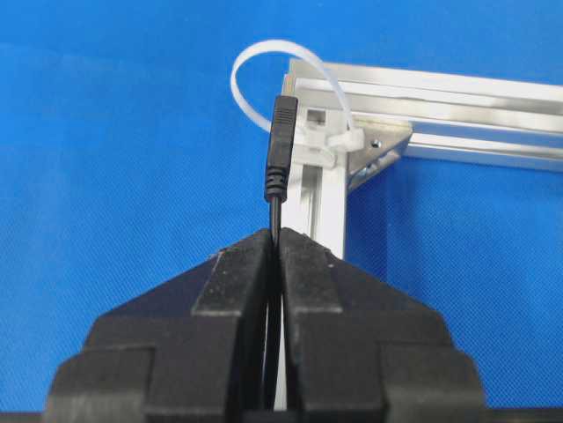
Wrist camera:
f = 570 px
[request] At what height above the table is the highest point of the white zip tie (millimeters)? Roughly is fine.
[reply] 85 mm
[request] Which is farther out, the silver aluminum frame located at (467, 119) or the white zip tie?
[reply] The silver aluminum frame
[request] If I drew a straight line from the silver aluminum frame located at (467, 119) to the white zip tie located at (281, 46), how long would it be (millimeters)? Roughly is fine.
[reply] 104 mm
